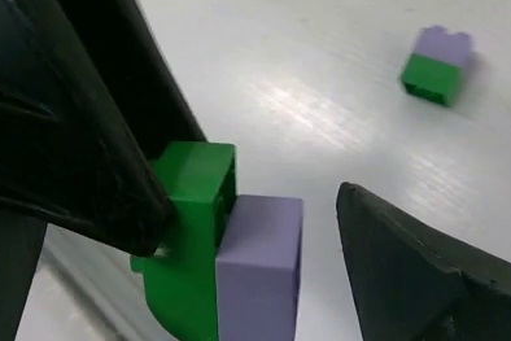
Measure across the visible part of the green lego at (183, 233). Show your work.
Actual span ≈ 5.0 cm
Edge pixels: (172, 333), (193, 143)
Span in pixels = sqrt((193 - 172)^2 + (333 - 143)^2) = 191 px
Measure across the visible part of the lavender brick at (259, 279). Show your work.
Actual span ≈ 1.9 cm
Edge pixels: (217, 276), (298, 282)
Span in pixels = sqrt((298 - 217)^2 + (282 - 276)^2) = 81 px
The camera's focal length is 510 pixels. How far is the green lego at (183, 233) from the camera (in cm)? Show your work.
Depth = focal length * actual span / span in pixels = 510 * 5.0 / 191 = 13.4 cm
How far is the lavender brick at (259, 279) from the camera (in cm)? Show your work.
Depth = focal length * actual span / span in pixels = 510 * 1.9 / 81 = 12.0 cm
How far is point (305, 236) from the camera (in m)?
0.365
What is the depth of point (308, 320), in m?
0.351
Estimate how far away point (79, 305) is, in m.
0.440
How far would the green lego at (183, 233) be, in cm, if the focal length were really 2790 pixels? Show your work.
Depth = focal length * actual span / span in pixels = 2790 * 5.0 / 191 = 73.0 cm
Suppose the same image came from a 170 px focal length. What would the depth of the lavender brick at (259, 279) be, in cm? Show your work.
Depth = focal length * actual span / span in pixels = 170 * 1.9 / 81 = 4.0 cm
